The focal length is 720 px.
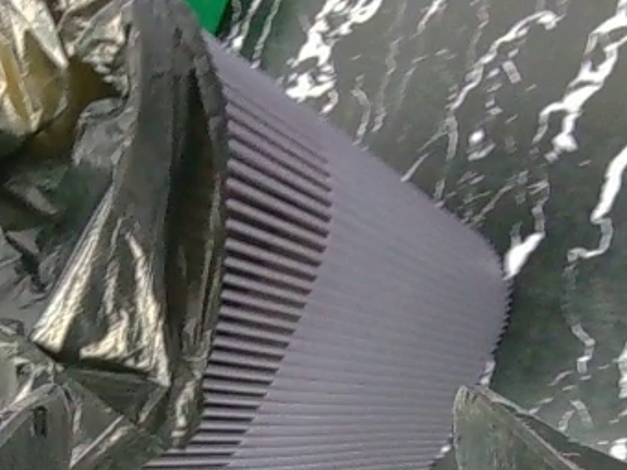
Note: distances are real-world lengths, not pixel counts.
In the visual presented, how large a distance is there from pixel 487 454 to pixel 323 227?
0.158m

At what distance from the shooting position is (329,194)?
28.5 centimetres

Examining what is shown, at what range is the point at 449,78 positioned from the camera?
500 mm

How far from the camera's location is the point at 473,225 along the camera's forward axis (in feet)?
1.517

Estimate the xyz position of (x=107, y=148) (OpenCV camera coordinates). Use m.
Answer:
(-0.057, -0.024, 0.200)

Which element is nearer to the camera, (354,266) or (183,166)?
(183,166)

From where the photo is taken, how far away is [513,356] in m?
0.425

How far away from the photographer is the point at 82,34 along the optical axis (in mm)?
231

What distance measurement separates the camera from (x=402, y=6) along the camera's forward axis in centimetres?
54.0

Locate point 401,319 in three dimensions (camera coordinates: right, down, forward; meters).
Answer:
(0.040, 0.040, 0.336)

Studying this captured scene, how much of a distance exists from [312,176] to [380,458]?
17.5cm

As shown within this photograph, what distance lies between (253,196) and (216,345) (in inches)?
2.07

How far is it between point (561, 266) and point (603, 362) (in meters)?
0.060

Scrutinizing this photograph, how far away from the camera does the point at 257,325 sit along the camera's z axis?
25.9 cm

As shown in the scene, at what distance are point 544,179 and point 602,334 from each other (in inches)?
3.89

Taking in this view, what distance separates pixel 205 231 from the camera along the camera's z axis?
0.689 ft

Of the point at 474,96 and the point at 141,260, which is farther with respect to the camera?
the point at 474,96

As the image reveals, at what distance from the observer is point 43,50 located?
0.805 ft

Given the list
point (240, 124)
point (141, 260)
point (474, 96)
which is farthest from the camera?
point (474, 96)

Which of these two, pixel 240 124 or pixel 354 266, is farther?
pixel 354 266

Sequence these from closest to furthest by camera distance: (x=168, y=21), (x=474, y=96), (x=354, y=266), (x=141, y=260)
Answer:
(x=141, y=260) < (x=168, y=21) < (x=354, y=266) < (x=474, y=96)

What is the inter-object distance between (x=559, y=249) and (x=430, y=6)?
204 mm

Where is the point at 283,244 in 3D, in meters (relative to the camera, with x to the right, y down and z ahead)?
(-0.011, 0.004, 0.256)
